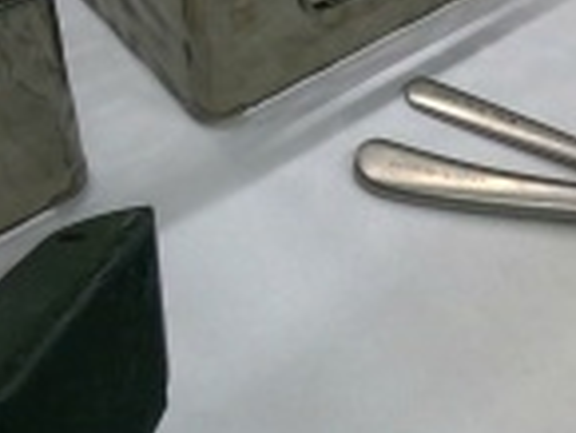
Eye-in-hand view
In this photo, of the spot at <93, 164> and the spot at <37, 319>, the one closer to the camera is the spot at <37, 319>.
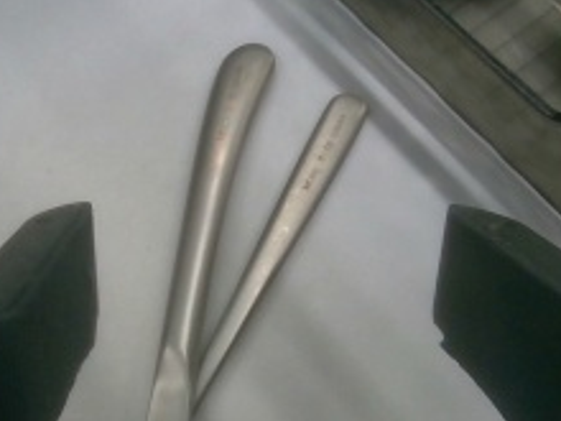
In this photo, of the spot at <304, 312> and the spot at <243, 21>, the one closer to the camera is the spot at <304, 312>.
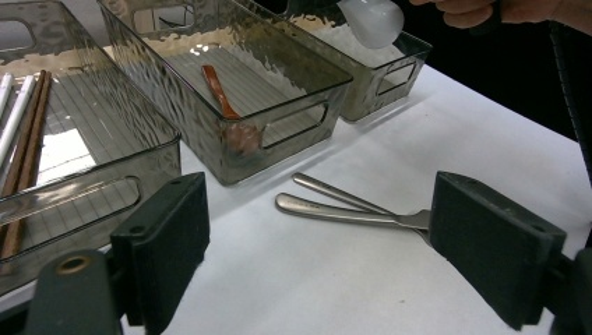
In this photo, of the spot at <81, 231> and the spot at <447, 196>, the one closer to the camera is the spot at <447, 196>.
